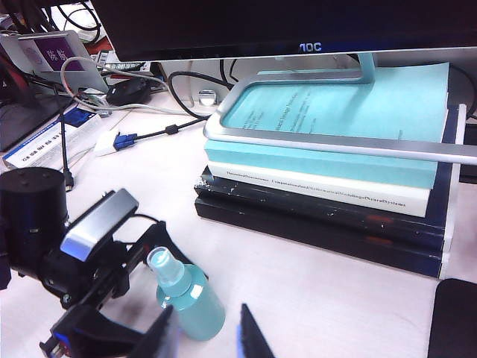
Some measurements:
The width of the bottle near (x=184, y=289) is 0.046m.
